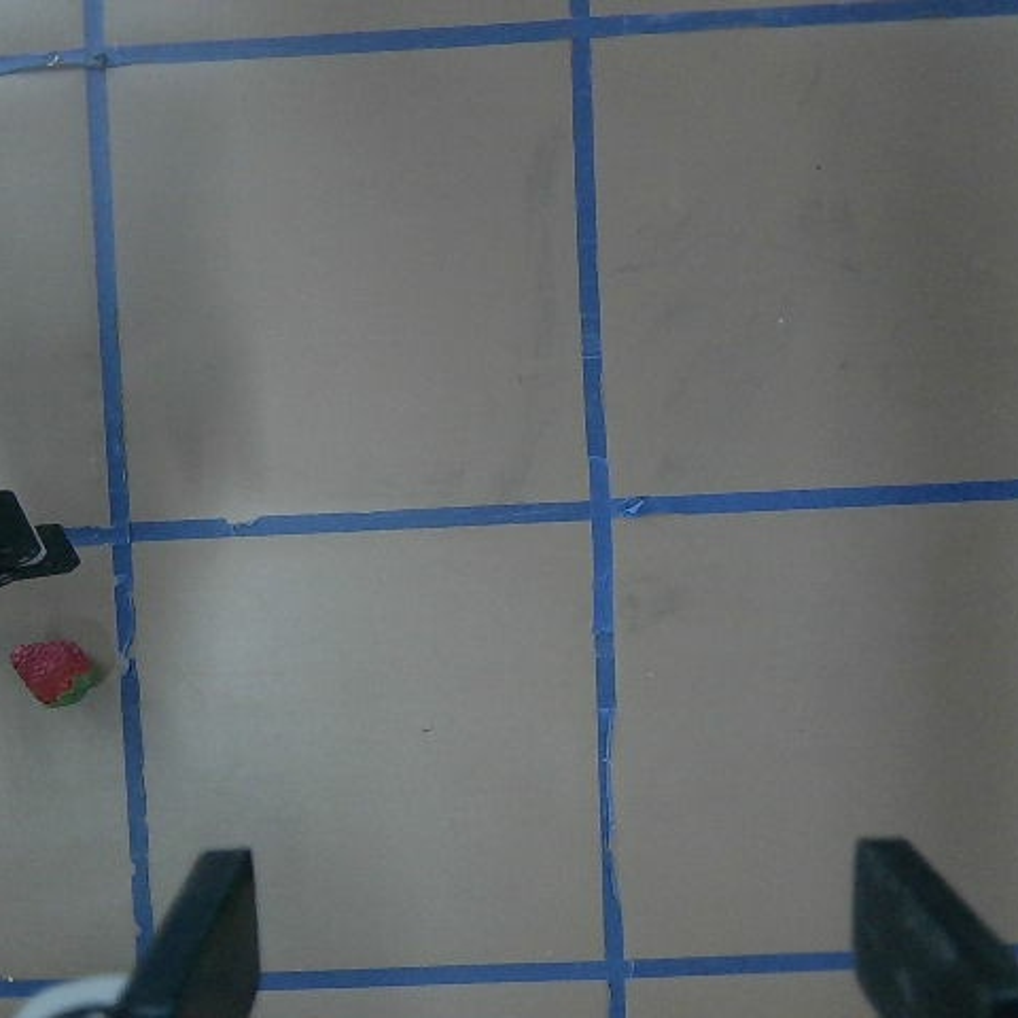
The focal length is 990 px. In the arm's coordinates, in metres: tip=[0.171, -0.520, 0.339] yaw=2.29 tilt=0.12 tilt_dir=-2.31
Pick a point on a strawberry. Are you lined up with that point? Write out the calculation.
Strawberry: pixel (54, 669)
Spot straight below the gripper: (515, 636)
Gap right in the image ≈ -0.223 m
Gap up in the image ≈ -0.009 m
Image right, in the arm's axes = (cos(yaw), sin(yaw)) = (cos(2.29), sin(2.29)) = (-0.659, 0.752)
Image up, in the arm's axes = (-sin(yaw), cos(yaw)) = (-0.752, -0.659)
Move = gap right × image right + gap up × image up = -0.223 × (-0.659, 0.752) + (-0.009) × (-0.752, -0.659) = (0.154, -0.162) m
Target = tip + move = (0.171, -0.520) + (0.154, -0.162) = (0.325, -0.682) m
Length of the move = √(0.154² + (-0.162)²) = 0.224 m
Lined up (within 0.02 m)? 0.224 ≥ 0.02, so no
